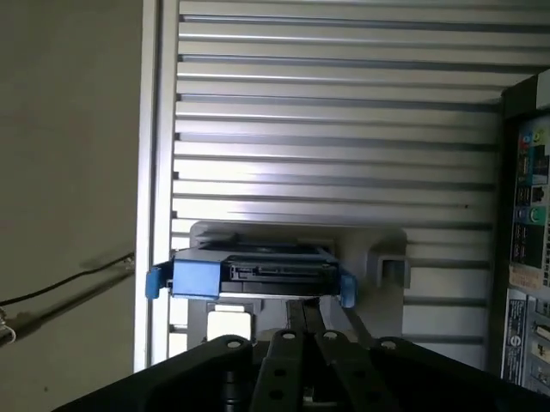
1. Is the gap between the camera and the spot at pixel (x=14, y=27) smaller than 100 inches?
Yes
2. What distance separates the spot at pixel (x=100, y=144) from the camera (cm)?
Approximately 115.7 centimeters
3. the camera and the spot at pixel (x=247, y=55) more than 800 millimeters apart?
No
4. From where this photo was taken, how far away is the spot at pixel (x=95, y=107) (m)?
Approximately 1.158 meters
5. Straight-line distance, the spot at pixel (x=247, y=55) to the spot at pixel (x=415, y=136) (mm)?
Approximately 187 millimeters
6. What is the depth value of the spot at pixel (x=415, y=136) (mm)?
Approximately 338 millimeters
